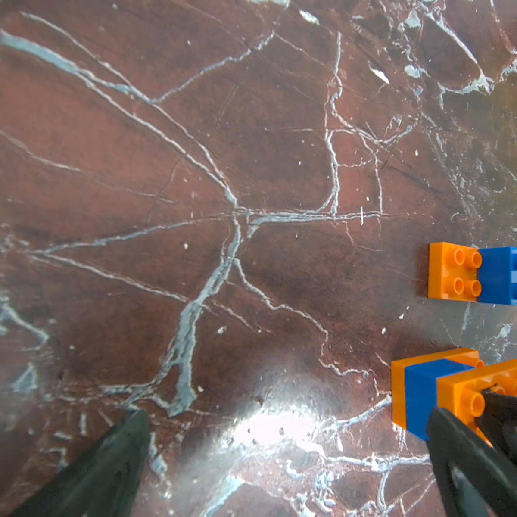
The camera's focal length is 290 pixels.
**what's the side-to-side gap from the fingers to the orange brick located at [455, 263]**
Roughly 9.9 centimetres right for the orange brick located at [455, 263].

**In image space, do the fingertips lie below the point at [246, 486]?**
No.

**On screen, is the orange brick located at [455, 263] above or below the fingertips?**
In the picture, the orange brick located at [455, 263] is above the fingertips.

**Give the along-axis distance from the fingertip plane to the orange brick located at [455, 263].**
That'd be 8.6 centimetres.

